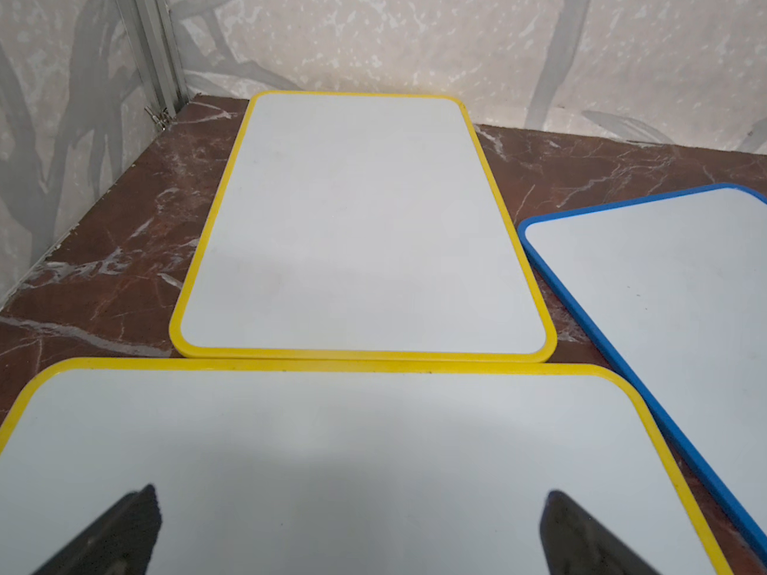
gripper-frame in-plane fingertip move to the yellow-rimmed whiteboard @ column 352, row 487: right 0.4 centimetres and down 5.7 centimetres
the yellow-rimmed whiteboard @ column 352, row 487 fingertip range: 7.6 centimetres
